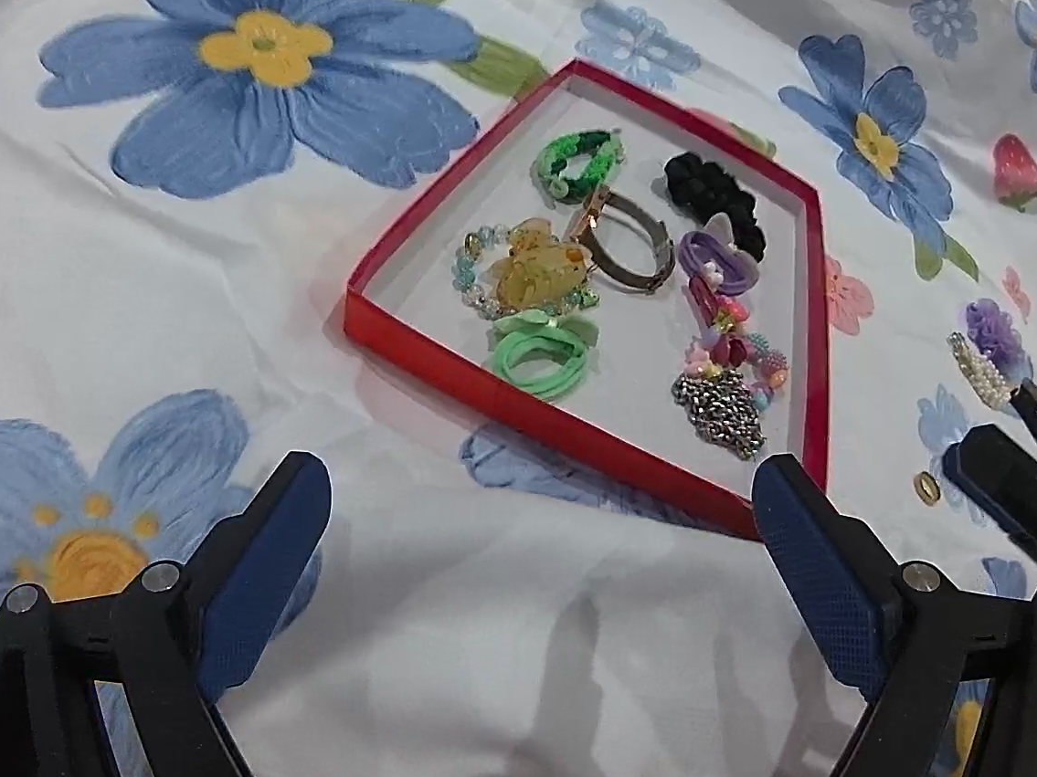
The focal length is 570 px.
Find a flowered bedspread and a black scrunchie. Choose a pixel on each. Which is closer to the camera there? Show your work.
Flowered bedspread: at (111, 272), depth ≈ 17.3 cm
Black scrunchie: at (712, 190), depth ≈ 35.8 cm
Comparison: 17.3 < 35.8
Closer: flowered bedspread
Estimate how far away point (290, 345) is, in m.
0.194
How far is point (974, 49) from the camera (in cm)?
50.5
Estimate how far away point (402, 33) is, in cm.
34.2
